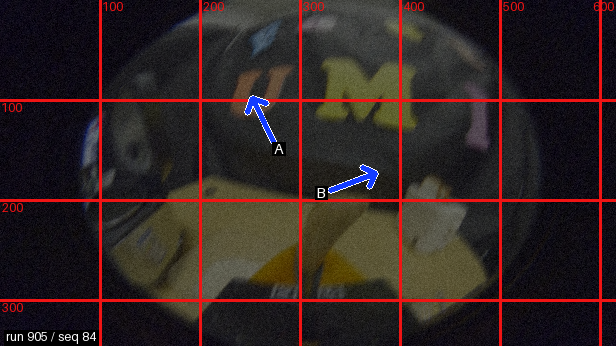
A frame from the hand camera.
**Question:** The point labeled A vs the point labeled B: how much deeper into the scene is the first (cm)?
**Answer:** Approx. 10.6 cm

